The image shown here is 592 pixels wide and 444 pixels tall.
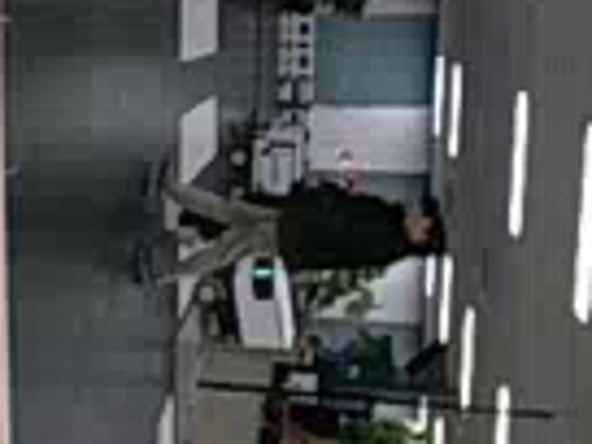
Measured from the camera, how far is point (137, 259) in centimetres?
540.4

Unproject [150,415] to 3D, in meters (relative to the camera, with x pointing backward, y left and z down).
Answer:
(-5.977, 0.934, 1.221)

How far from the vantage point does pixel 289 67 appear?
801.4cm

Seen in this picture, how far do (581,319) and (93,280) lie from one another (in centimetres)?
358.2

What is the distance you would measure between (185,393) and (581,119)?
3.35 meters

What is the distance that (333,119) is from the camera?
26.456ft

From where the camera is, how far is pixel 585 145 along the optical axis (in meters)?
6.54

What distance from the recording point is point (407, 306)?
8560 mm

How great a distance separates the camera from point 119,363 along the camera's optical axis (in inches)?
201.76

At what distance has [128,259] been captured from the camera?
5153 millimetres

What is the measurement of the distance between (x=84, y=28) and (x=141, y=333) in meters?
2.15

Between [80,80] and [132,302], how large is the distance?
1704 millimetres

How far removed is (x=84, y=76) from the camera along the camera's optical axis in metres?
4.13

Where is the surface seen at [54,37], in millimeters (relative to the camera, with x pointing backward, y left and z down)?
(-3661, 970, -744)

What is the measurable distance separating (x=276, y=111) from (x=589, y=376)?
3.17m

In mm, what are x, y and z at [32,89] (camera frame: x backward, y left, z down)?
(-3448, 997, -502)

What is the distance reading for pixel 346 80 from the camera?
26.271 ft
